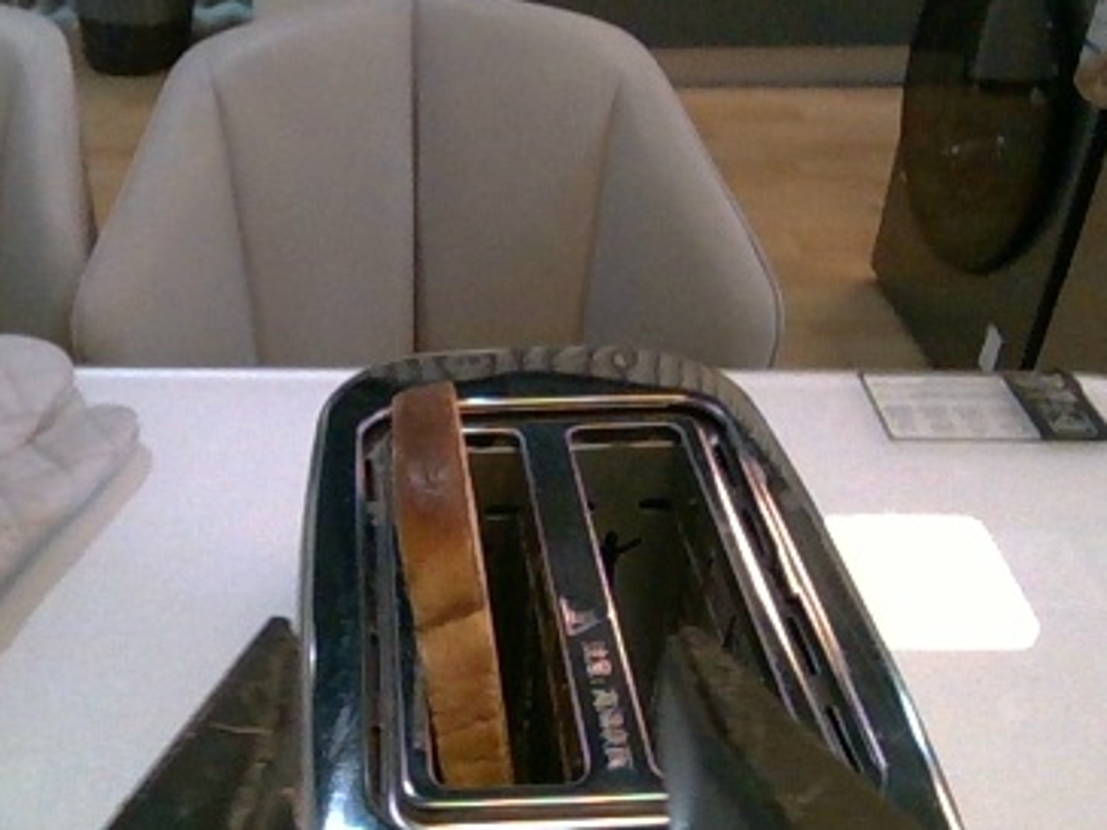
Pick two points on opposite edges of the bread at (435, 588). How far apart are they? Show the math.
Real size ≈ 2.0 cm
Opposite edges: (406, 593), (485, 582)
Size in the image = √((485 − 406)² + (593 − 582)²) = 80 px
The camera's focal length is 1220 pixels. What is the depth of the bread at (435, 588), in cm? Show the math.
Depth = focal length × real size ÷ size in the image = 1220 × 2.0 ÷ 80 = 30.5 cm
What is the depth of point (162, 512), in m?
0.668
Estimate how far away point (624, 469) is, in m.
0.408
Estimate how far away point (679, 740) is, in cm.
9.3
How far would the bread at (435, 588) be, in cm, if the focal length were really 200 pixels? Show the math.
Depth = focal length × real size ÷ size in the image = 200 × 2.0 ÷ 80 = 5.0 cm
